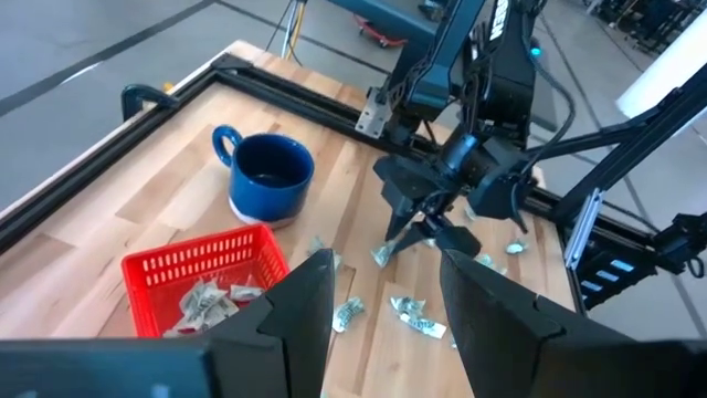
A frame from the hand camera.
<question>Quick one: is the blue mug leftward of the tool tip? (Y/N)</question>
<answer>Y</answer>
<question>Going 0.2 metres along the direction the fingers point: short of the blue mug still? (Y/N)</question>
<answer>Y</answer>
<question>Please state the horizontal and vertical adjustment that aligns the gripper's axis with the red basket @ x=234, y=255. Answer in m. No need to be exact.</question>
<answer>0.16 metres to the left, 0.15 metres down</answer>
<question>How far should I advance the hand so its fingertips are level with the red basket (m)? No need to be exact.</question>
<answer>~0.29 metres</answer>
